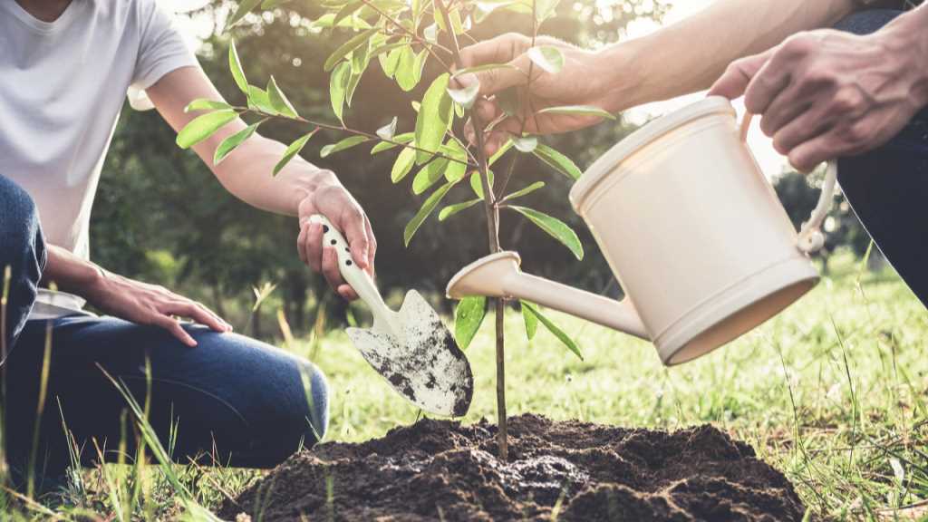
In real life, the thin branch seen at 352,131 is about 1.0 ft long.
Lengthwise, the white watering can comes in at around 1.3 ft.
The thin branch seen at 352,131 lies at roughly 4.7 ft from the camera.
The direct distance between the thin branch seen at 352,131 and the white watering can seen at 679,238 works out to 1.6 ft.
